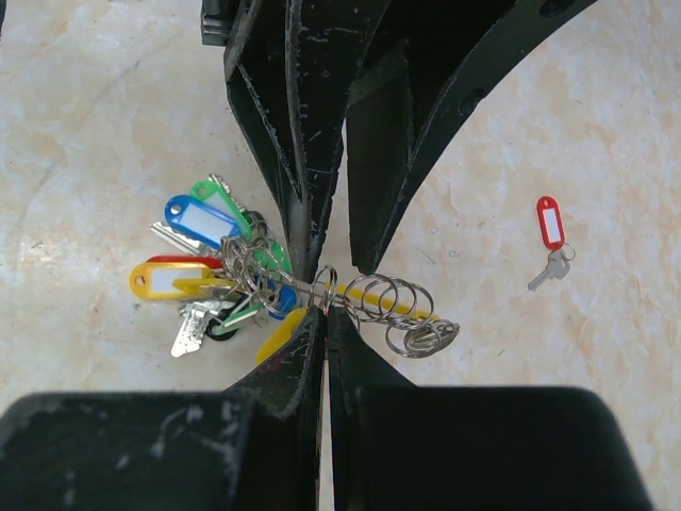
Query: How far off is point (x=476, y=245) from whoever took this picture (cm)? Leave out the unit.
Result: 34.0
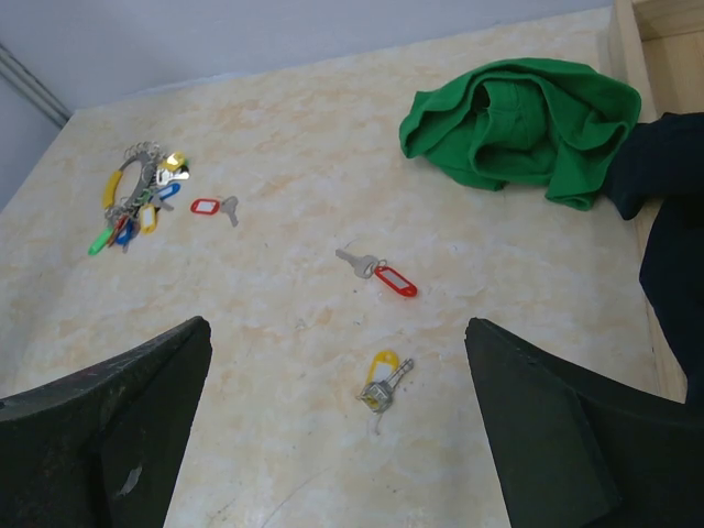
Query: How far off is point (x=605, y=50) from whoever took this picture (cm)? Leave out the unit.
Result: 47.6
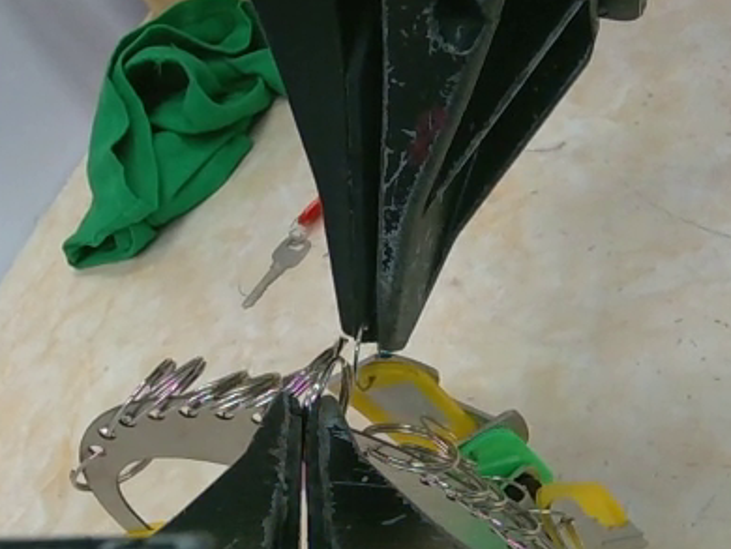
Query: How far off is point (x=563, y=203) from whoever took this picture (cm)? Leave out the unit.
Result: 33.8
